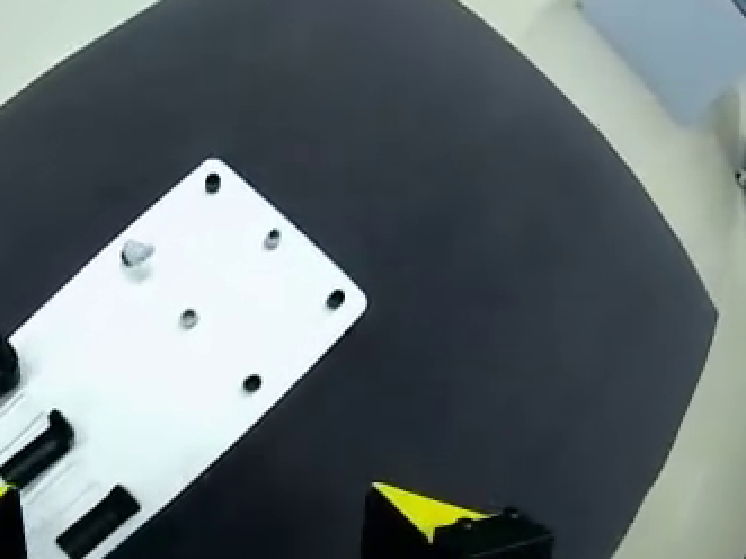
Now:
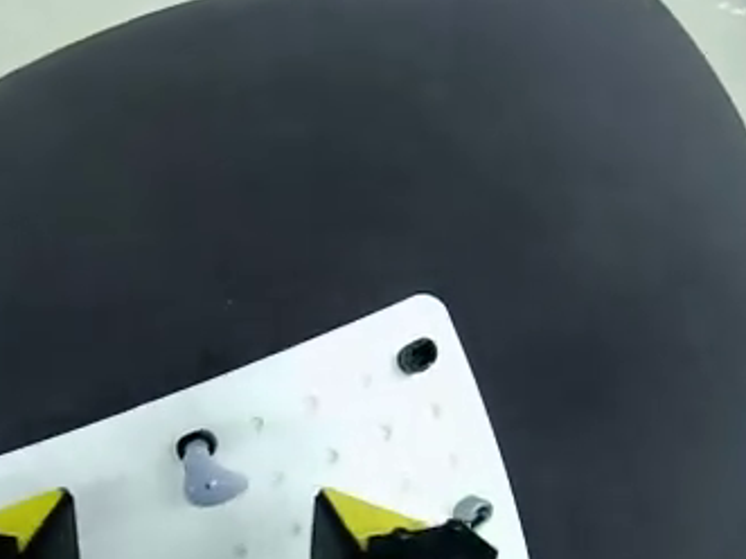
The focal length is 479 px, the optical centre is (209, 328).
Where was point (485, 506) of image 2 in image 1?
[276, 230]
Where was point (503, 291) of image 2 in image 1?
[254, 145]
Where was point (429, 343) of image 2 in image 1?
[215, 175]
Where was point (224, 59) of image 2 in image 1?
[80, 94]
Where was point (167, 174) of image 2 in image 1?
[73, 157]
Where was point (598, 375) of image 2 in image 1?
[330, 163]
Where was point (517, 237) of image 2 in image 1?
[255, 119]
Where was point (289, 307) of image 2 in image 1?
[151, 190]
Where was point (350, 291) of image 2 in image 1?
[176, 173]
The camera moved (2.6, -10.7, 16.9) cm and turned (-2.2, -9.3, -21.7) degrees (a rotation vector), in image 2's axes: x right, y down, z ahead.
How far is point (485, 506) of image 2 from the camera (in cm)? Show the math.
Same point in image 1: (276, 230)
Lens distortion: too large to triangulate
Depth ≈ 13.4 cm
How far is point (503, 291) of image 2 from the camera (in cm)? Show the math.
Same point in image 1: (254, 145)
Lens distortion: too large to triangulate
Depth ≈ 16.4 cm
